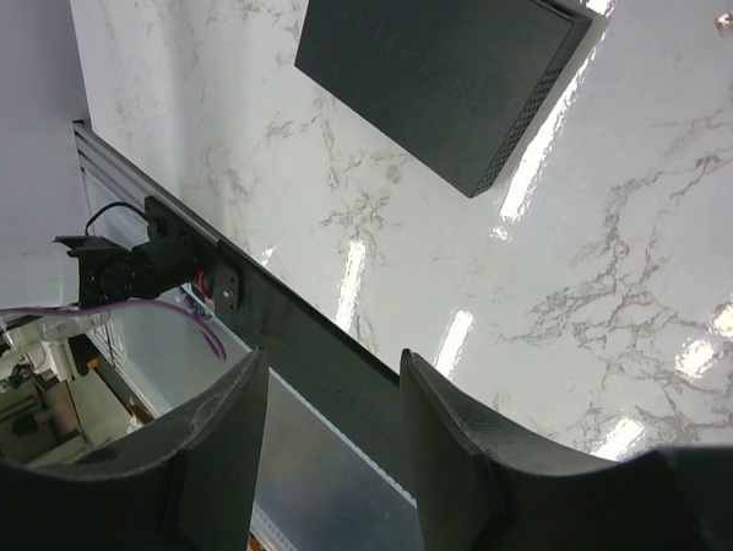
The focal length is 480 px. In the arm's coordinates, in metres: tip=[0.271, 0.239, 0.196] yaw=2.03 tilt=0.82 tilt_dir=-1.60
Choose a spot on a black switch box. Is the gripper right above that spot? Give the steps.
Black switch box: pixel (451, 76)
Spot straight below the gripper: (562, 211)
Error right in the image: about -0.064 m
Error up in the image: about 0.067 m
Image right, in the arm's axes = (cos(yaw), sin(yaw)) = (cos(2.03), sin(2.03)) = (-0.443, 0.896)
Image up, in the arm's axes = (-sin(yaw), cos(yaw)) = (-0.896, -0.443)
Move = error right * image right + error up * image up = -0.064 * (-0.443, 0.896) + 0.067 * (-0.896, -0.443) = (-0.032, -0.087) m
Goal = tip + move = (0.271, 0.239) + (-0.032, -0.087) = (0.239, 0.152) m
Length of the move = sqrt((-0.032)^2 + (-0.087)^2) = 0.093 m
Lined up (within 0.02 m)? 0.093 >= 0.02, so no
